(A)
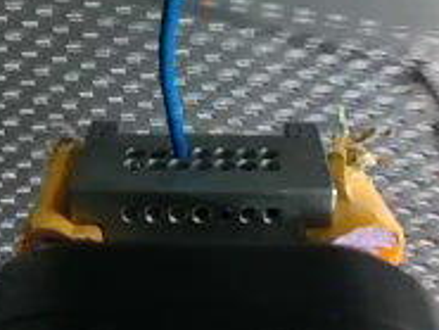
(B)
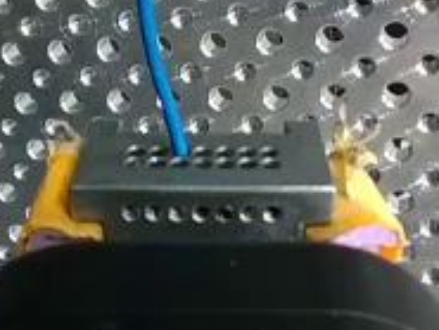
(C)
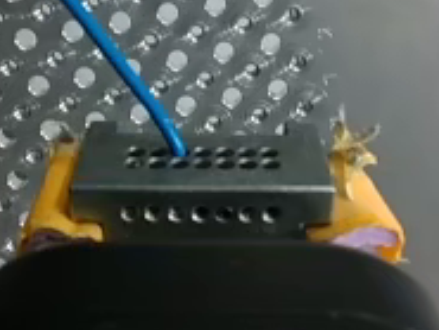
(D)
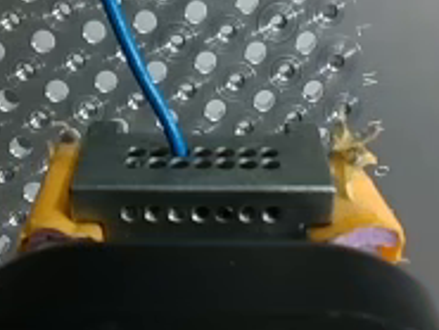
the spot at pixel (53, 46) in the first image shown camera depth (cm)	48
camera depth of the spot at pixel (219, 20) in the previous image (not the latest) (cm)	32
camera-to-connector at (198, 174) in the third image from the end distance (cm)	12
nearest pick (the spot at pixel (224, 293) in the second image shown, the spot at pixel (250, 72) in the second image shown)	spot at pixel (224, 293) in the second image shown
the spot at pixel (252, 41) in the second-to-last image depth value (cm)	33
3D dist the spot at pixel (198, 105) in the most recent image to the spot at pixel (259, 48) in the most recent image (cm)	4
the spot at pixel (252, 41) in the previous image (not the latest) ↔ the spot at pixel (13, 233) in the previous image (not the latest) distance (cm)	15
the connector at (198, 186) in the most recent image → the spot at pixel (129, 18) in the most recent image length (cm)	19
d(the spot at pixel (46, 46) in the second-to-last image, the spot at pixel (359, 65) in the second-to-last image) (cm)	15
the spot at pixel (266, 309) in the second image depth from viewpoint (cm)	8
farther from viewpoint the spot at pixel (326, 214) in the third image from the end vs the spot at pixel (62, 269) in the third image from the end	spot at pixel (326, 214) in the third image from the end
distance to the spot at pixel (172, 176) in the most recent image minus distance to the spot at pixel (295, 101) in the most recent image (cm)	-19
